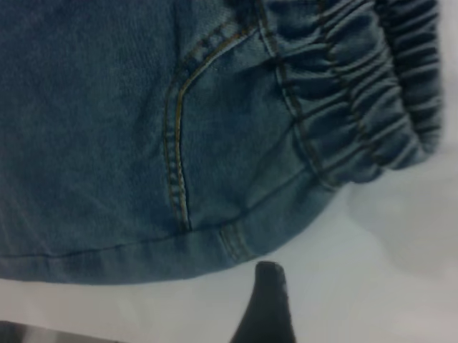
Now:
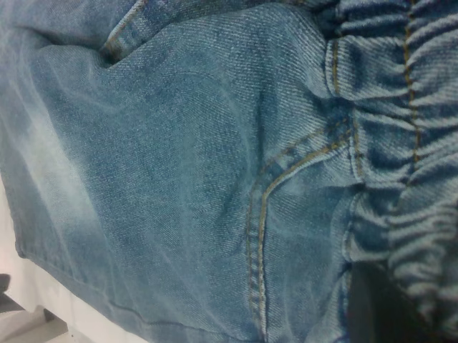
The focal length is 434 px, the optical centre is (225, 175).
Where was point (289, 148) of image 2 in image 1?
[204, 39]
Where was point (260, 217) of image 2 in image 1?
[176, 117]
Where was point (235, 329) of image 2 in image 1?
[156, 228]
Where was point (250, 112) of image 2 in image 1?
[166, 8]
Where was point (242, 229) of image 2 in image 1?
[159, 131]
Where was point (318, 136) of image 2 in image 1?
[230, 23]
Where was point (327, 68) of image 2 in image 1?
out of view
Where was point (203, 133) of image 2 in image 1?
[115, 43]
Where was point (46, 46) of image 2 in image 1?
out of view
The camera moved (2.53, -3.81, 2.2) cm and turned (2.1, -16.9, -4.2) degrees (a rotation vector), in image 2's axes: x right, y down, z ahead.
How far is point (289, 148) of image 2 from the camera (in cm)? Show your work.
Match in image 1: (204, 39)
Lens distortion: small
Corrected for the turn = (204, 39) rotated by (-2.1, 16.9, 4.2) degrees = (344, 56)
Shift in y = 56 - 148 = -92 px
Pixels from centre = 56 - 175 = -119 px
Depth = (focal length · move down - pixels from centre · move ahead) / shift = (434 · (-3.81) - (-119) · 2.2) / (-92) = (-1653.54 - (-261.8)) / (-92) = -1391.74 / (-92) = 15.1 cm
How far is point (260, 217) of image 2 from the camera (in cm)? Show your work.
Match in image 1: (176, 117)
Lens distortion: small
Corrected for the turn = (176, 117) rotated by (-2.1, 16.9, 4.2) degrees = (309, 134)
Shift in y = 134 - 217 = -83 px
Pixels from centre = 134 - 175 = -41 px
Depth = (focal length · move down - pixels from centre · move ahead) / shift = (434 · (-3.81) - (-41) · 2.2) / (-83) = (-1653.54 - (-90.2)) / (-83) = -1563.34 / (-83) = 18.8 cm
